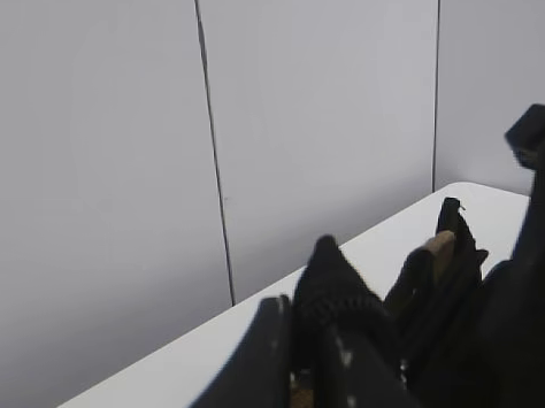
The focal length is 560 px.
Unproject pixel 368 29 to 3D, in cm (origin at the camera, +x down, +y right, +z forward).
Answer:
(-21.3, 11.7, 68.0)

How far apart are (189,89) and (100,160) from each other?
10.7cm

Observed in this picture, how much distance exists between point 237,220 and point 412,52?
0.342m

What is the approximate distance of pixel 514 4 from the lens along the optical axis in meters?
0.684

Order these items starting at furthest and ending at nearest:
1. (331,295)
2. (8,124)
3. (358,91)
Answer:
(358,91) > (8,124) > (331,295)

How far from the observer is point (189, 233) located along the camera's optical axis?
578mm

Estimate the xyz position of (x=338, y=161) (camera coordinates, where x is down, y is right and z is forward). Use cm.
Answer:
(-5.3, 8.3, 70.1)

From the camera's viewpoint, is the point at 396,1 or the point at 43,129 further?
the point at 396,1

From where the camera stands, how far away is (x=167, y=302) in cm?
58.2

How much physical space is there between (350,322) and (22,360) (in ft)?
1.532

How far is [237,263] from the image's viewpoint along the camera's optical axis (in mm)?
631

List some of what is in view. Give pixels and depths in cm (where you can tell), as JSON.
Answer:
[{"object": "pale panelled wall", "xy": [74, 137], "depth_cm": 47.9}, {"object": "zipper tape", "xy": [327, 275]}]

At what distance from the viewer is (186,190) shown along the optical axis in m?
0.564

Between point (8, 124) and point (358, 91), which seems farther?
point (358, 91)

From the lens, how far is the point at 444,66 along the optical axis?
0.783 meters

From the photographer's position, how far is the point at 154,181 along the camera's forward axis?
1.763ft

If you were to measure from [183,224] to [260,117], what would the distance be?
140 mm

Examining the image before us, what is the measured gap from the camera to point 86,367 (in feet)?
1.765
